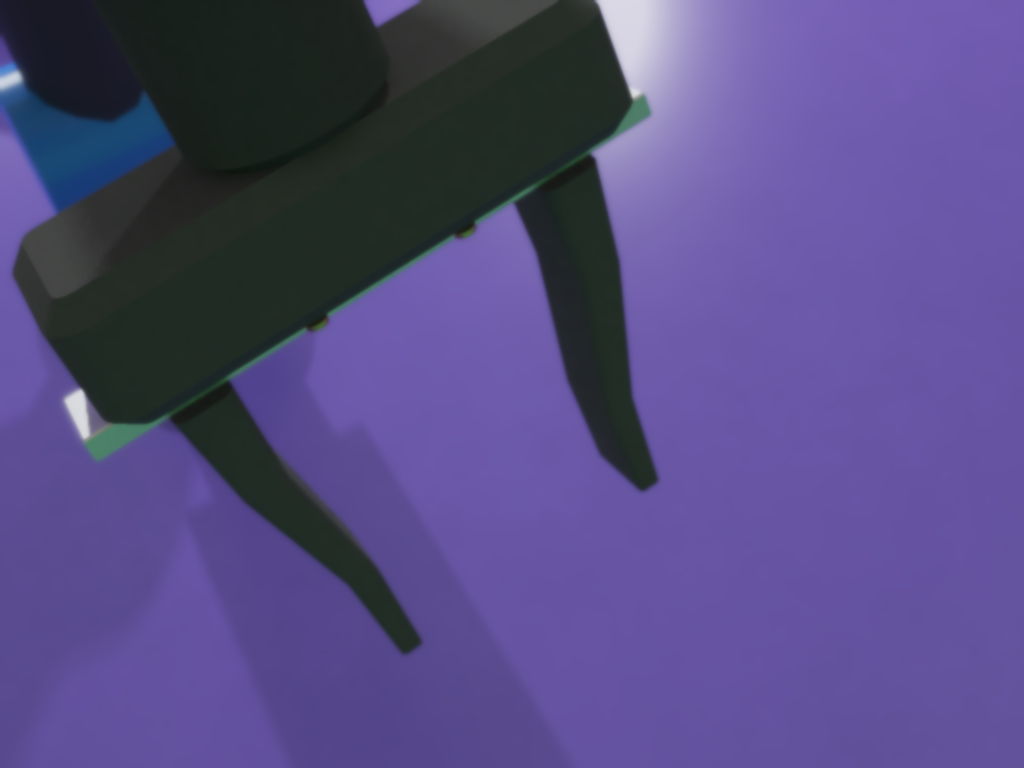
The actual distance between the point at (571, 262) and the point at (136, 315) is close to 9.5 cm.
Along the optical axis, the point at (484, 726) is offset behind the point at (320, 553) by 38.7 cm.
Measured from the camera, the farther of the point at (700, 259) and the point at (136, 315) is the point at (700, 259).
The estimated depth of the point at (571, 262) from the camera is 30.7 cm.
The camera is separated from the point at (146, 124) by 72.5 cm.
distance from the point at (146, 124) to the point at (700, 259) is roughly 31.7 cm
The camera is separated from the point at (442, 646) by 71.8 cm.
